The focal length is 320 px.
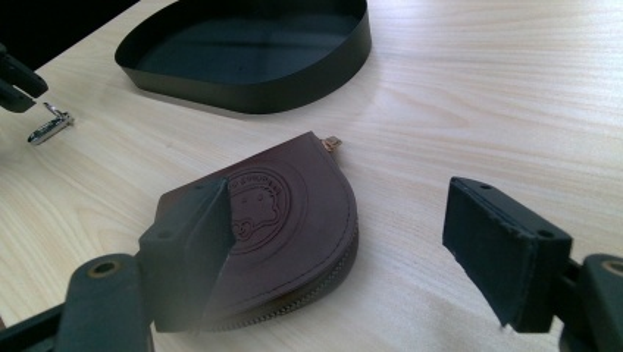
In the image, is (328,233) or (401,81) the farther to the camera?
(401,81)

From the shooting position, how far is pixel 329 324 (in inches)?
5.64

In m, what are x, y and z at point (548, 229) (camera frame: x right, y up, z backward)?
(0.051, -0.011, -0.068)

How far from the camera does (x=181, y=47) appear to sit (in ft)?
1.238

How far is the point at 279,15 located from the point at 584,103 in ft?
0.945

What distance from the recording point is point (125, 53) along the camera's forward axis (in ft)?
1.193

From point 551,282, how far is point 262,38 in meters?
0.324

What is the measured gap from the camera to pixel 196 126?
26.7 centimetres

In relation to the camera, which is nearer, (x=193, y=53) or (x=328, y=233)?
(x=328, y=233)

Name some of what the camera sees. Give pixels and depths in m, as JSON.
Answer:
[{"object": "pouch", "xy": [279, 213], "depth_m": 0.154}]

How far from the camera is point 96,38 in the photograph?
497 millimetres

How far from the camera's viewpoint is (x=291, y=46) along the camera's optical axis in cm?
30.1

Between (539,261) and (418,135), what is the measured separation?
0.139 meters

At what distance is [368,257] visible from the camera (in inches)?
6.20

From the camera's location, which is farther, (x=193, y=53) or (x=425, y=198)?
(x=193, y=53)

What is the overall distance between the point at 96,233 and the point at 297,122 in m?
0.162

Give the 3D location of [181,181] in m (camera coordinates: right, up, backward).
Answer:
(-0.093, -0.003, -0.230)

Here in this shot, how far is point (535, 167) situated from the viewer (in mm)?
162
